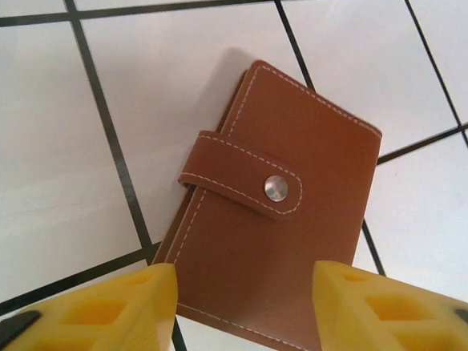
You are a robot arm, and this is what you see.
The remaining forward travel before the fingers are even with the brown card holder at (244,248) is 2.0 cm.
